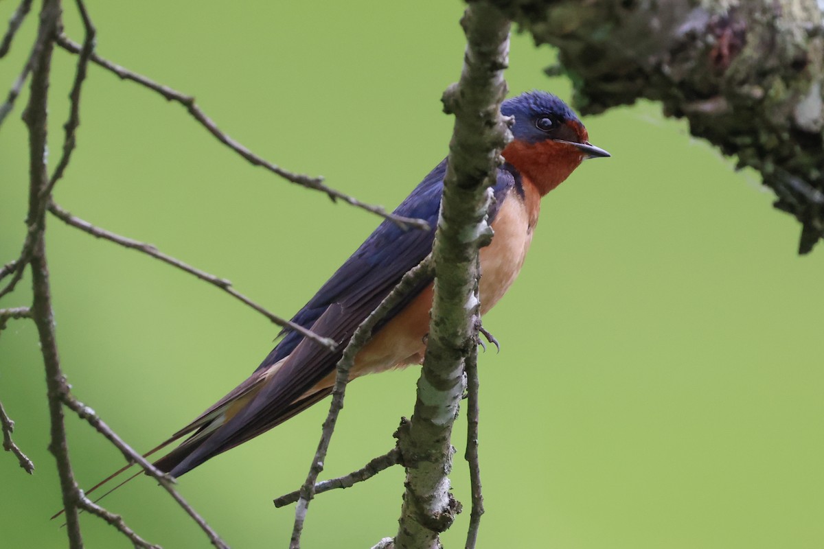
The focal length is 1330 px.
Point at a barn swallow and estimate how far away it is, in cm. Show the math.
Pixel: (378, 276)
Edges: (90, 491), (580, 124)
Size in the image = √((580 - 90)² + (491 - 124)²) = 612 px
Real size ≈ 15.8 cm
Distance = focal length × real size / size in the image = 1330 × 15.8 / 612 = 34.3 cm
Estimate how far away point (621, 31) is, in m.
0.205
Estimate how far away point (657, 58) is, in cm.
20.7
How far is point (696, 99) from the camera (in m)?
0.211
